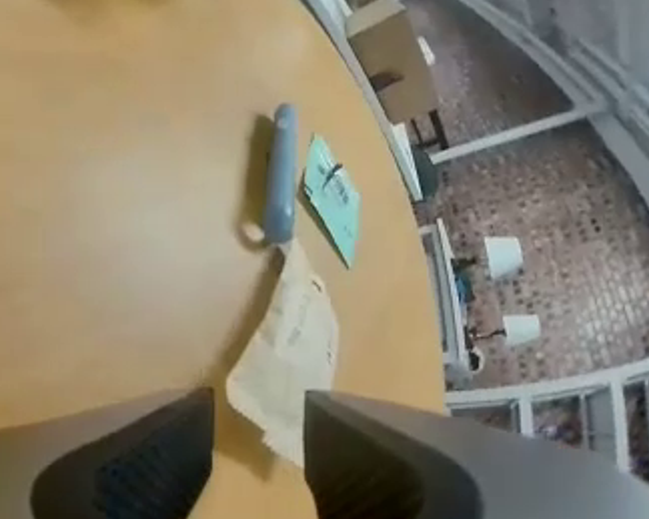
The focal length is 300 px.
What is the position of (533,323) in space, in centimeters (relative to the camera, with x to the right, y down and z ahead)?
(95.6, 29.7, 127.1)

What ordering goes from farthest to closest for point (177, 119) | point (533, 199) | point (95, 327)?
point (533, 199), point (177, 119), point (95, 327)

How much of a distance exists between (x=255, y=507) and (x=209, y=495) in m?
0.030

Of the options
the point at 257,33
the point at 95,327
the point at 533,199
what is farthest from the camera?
the point at 533,199

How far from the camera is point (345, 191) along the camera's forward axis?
27.0cm

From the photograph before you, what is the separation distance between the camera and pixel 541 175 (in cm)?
200.4

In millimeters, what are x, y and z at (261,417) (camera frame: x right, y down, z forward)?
(-22, 60, 105)

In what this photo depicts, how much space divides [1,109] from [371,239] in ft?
1.083

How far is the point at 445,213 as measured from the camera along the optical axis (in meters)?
2.249

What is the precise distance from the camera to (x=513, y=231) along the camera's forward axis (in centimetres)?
195.5

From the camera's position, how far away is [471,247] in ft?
6.727

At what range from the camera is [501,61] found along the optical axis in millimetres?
2593

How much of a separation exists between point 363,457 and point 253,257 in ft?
0.324

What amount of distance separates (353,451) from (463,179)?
256.6 cm

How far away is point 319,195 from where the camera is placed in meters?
0.221

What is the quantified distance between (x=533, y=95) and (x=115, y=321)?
3.304m

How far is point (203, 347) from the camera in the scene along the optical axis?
0.105 metres

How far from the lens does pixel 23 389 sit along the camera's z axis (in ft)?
0.164

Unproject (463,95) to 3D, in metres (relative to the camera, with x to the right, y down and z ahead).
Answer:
(1.409, -1.557, 2.640)

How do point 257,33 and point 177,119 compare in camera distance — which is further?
point 257,33

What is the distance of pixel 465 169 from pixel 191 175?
2.599 m

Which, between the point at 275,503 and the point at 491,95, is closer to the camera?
the point at 275,503

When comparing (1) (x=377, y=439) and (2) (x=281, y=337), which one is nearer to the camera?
(1) (x=377, y=439)
